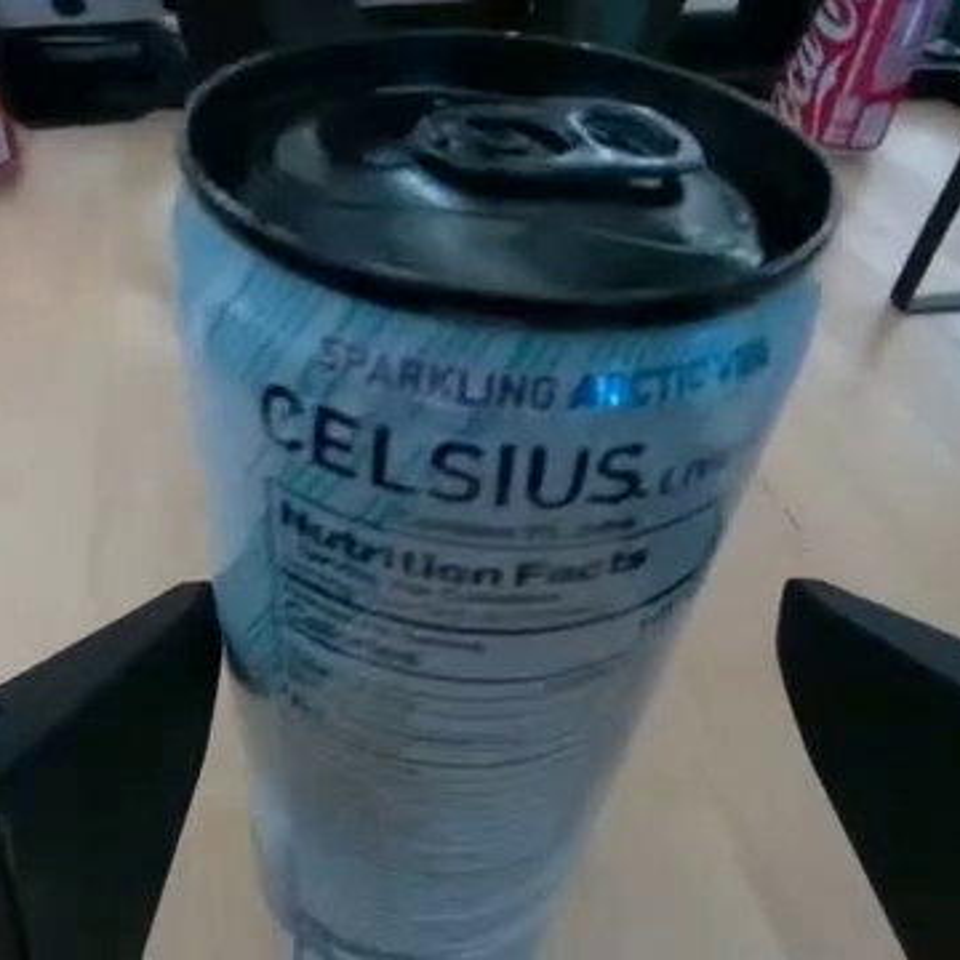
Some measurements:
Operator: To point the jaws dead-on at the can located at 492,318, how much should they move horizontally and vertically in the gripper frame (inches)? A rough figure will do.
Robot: 0 left / 2 up
